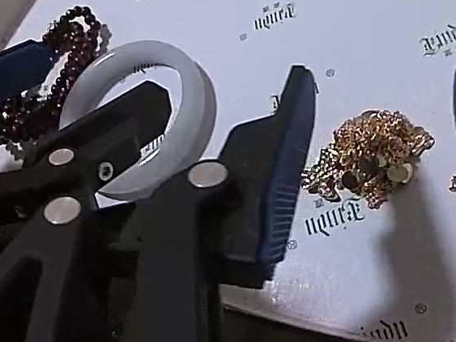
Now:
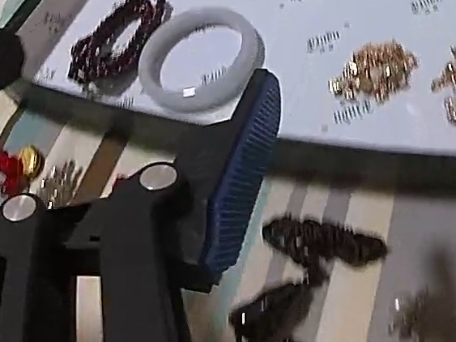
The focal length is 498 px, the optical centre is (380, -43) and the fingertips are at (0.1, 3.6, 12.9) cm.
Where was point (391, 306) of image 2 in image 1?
out of view
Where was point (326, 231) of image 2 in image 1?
out of view
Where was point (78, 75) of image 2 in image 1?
out of view
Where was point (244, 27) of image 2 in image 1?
[189, 72]
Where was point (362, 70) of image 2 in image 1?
[347, 158]
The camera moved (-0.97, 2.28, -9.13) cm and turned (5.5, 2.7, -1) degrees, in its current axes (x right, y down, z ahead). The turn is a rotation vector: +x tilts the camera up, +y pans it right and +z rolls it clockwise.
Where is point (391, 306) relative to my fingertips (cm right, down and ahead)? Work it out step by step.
Match in image 1: out of view, so can't triangulate
Depth ≈ 14.8 cm
Right of the camera ≈ 0.4 cm
Down from the camera ≈ 12.6 cm
From the fingertips = (right, down, depth) - fingertips = (0.4, 12.6, 14.8) - (0.1, 3.6, 12.9) = (0.3, 9.0, 1.9) cm
Would closing now pinch that exact spot? no
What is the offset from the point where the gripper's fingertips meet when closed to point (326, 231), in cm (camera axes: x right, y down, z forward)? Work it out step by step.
Match in image 1: out of view, so can't triangulate
Depth ≈ 16.7 cm
Right of the camera ≈ -2.1 cm
Down from the camera ≈ 10.3 cm
From the fingertips = (right, down, depth) - fingertips = (-2.1, 10.3, 16.7) - (0.1, 3.6, 12.9) = (-2.2, 6.7, 3.8) cm
Would closing now pinch that exact spot? no
